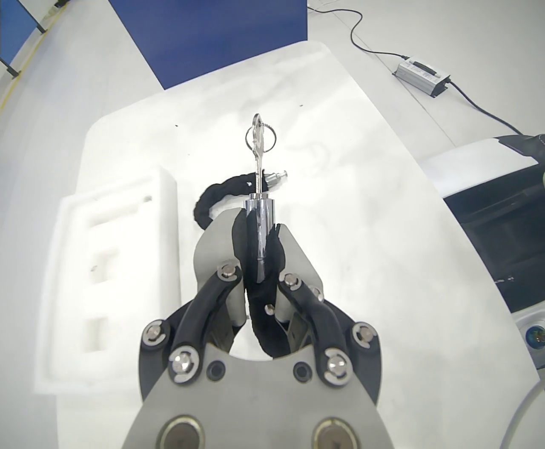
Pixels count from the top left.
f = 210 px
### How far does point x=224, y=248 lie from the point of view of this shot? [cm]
9.9 centimeters

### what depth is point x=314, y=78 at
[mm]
394 millimeters

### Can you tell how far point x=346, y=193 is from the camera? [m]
0.293 meters

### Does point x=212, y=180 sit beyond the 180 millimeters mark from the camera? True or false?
true

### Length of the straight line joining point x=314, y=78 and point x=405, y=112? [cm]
99.0 centimeters

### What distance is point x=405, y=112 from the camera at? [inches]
41.2 inches

